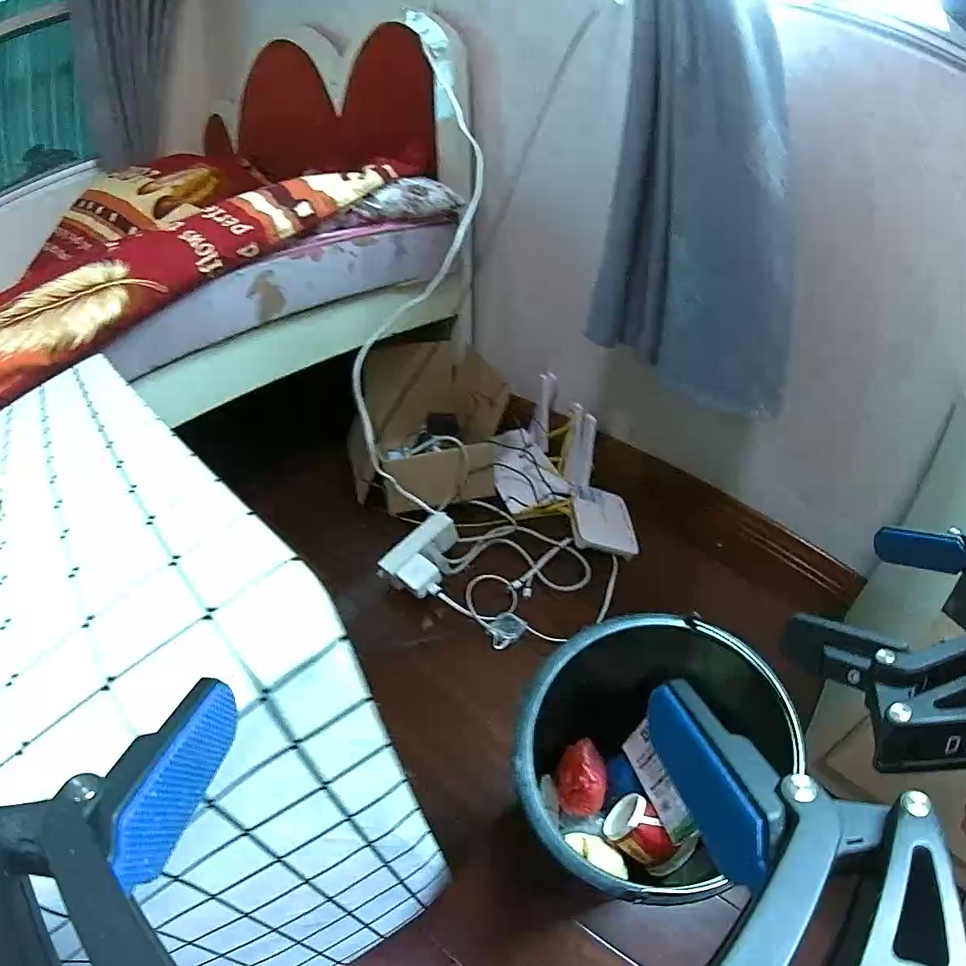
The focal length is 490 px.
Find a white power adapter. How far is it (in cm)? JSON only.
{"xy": [413, 565], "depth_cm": 71.2}
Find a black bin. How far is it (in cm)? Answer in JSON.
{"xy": [592, 689], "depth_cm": 42.5}
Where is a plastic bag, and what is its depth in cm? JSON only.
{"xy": [582, 772], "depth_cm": 43.2}
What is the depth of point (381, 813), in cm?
24.4
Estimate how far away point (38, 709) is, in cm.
12.9
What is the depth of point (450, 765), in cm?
54.1
